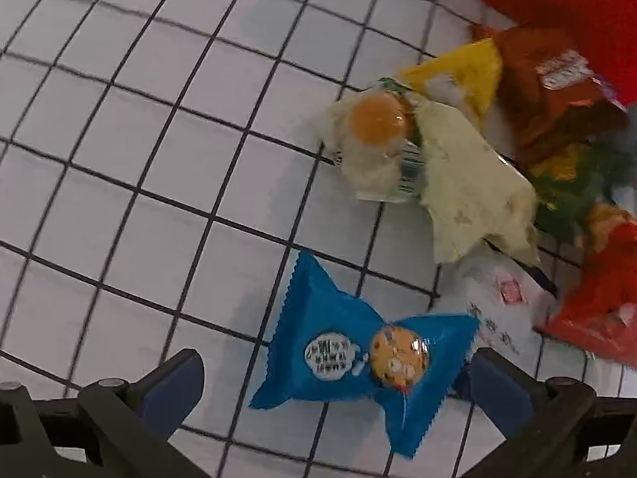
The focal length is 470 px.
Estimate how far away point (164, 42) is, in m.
0.21
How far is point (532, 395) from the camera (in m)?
0.10
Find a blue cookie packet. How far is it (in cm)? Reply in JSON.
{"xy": [364, 348], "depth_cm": 17.6}
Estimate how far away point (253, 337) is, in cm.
19.6
